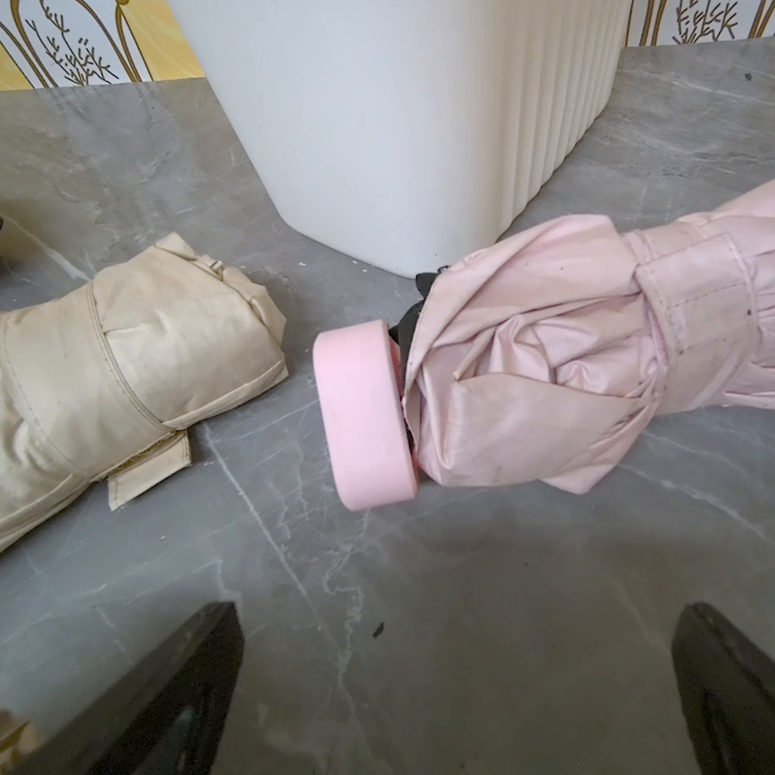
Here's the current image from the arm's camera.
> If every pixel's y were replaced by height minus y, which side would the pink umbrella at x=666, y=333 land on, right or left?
right
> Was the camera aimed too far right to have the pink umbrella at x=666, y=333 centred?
no
